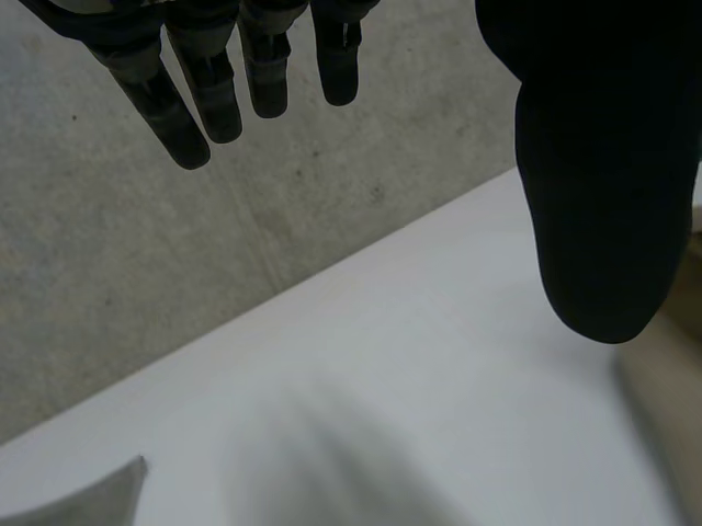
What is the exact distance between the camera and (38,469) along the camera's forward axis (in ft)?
1.329

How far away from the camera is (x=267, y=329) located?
1.695 ft

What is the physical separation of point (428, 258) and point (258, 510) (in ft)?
1.178

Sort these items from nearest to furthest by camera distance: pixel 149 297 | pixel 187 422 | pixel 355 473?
pixel 355 473, pixel 187 422, pixel 149 297

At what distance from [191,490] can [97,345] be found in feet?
1.042

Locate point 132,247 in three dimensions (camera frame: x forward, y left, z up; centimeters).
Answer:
(53.9, 27.6, 2.5)

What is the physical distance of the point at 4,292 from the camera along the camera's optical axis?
0.486 meters

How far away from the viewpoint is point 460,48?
2.399 ft

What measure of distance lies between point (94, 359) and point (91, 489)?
0.754ft

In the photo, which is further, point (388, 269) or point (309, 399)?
point (388, 269)

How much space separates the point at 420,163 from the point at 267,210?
0.280 meters

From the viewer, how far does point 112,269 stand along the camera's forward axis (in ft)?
1.743

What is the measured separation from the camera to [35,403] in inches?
20.08

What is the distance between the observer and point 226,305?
601 mm

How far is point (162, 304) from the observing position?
0.563 m

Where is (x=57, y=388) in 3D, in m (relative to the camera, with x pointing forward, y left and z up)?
(0.519, 0.358, -0.149)

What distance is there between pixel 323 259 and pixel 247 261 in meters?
0.117

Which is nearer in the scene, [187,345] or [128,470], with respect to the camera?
[128,470]

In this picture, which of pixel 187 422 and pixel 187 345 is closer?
pixel 187 422

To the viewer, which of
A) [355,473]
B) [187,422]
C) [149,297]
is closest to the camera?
[355,473]

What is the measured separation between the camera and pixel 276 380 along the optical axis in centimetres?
39.6

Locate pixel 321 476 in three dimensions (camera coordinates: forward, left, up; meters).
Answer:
(0.273, 0.019, -0.134)

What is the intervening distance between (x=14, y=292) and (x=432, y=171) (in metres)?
0.615
